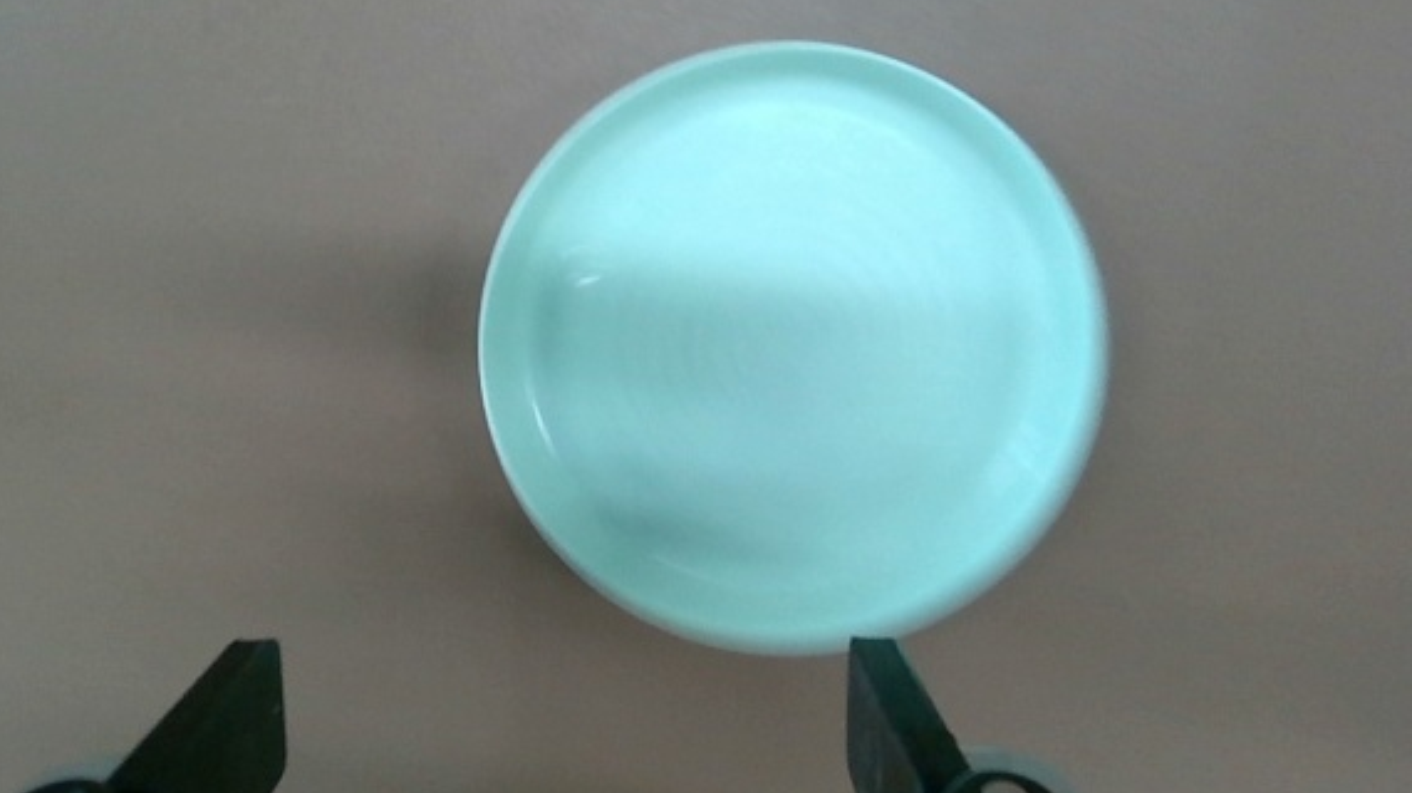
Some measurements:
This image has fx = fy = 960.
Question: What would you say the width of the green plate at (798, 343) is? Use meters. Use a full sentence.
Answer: To fit around the green plate at (798, 343), the fingers should spread 0.186 m.

